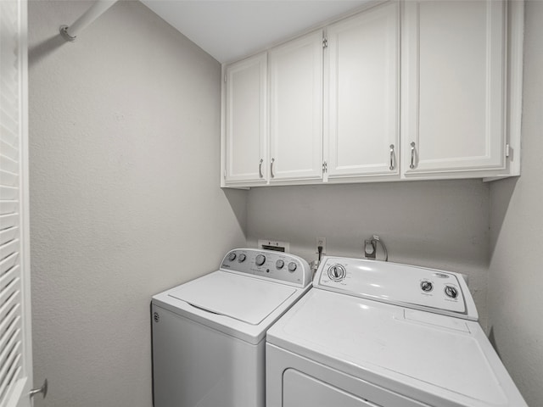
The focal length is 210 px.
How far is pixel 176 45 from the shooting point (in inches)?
50.7

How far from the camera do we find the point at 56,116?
83 centimetres

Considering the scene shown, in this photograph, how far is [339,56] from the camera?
1188 millimetres

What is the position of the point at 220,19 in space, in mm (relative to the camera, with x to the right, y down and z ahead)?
(-288, -1035, 1198)

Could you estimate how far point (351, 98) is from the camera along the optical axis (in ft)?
3.81

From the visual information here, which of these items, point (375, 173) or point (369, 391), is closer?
point (369, 391)

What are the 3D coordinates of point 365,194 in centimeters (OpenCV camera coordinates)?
(64, -6, 146)

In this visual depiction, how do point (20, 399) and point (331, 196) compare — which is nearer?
point (20, 399)

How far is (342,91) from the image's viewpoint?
3.89 feet

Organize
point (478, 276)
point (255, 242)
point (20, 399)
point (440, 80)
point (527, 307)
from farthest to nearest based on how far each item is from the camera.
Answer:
point (255, 242)
point (478, 276)
point (440, 80)
point (527, 307)
point (20, 399)

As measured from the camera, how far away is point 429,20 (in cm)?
98

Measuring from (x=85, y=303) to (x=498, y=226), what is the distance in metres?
1.94

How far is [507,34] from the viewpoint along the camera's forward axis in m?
0.87

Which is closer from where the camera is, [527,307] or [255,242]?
[527,307]

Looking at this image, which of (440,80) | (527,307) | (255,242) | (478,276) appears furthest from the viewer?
(255,242)

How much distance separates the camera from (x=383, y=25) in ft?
3.53

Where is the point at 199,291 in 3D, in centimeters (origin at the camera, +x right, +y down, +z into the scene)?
(-42, 51, 124)

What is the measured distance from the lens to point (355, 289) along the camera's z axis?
3.84 ft

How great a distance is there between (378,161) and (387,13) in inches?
28.8

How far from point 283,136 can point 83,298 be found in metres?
1.30

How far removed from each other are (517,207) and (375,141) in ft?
2.03

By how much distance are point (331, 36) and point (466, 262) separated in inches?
58.6

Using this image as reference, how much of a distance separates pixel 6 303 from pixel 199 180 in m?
1.04
